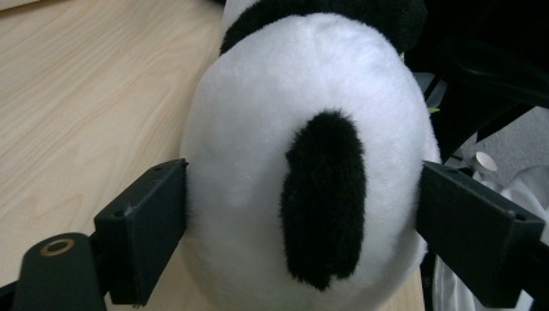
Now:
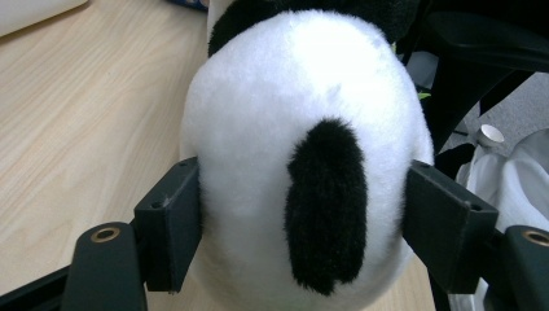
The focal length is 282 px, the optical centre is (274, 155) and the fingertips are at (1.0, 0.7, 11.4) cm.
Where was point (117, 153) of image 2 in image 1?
[131, 134]
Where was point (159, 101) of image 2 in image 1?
[177, 88]
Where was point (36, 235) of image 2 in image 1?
[46, 205]
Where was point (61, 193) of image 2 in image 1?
[73, 167]
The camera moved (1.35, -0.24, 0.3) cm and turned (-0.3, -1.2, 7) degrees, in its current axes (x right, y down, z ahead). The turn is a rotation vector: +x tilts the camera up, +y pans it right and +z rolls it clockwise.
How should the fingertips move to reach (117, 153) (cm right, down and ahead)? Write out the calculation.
In image 1: (131, 134)
Lens distortion: small
Without the rotation = (131, 134) rotated by (0.3, 1.2, -7) degrees = (137, 150)
Shift in x = 137 - 117 = 20 px
Pixels from centre = 137 - 274 = -137 px
Depth = (focal length * move right - pixels from centre * move ahead) / shift = (282 * 1.35 - (-137) * 0.3) / 20 = (380.7 - (-41.1)) / 20 = 421.8 / 20 = 21.1 cm
Right of the camera ≈ -11.9 cm
Down from the camera ≈ -0.2 cm
Offset = (right, down, depth) - fingertips = (-11.9, -0.2, 21.1) - (1.0, 0.7, 11.4) = (-12.9, -0.9, 9.7) cm
Between the fingers? no
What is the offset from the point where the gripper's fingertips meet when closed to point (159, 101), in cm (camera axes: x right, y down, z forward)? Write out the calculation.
In image 1: (177, 88)
Lens distortion: small
Without the rotation = (177, 88) rotated by (0.3, 1.2, -7) degrees = (176, 99)
Shift in x = 176 - 159 = 17 px
Pixels from centre = 176 - 274 = -98 px
Depth = (focal length * move right - pixels from centre * move ahead) / shift = (282 * 1.35 - (-98) * 0.3) / 17 = (380.7 - (-29.4)) / 17 = 410.1 / 17 = 24.1 cm
Right of the camera = (x - centre x) * depth / focal length = (159 - 274) * 24.1 / 282 = -9.8 cm
Down from the camera = (y - centre y) * depth / focal length = (101 - 155) * 24.1 / 282 = -4.6 cm
Offset = (right, down, depth) - fingertips = (-9.8, -4.6, 24.1) - (1.0, 0.7, 11.4) = (-10.8, -5.3, 12.7) cm
Between the fingers? no
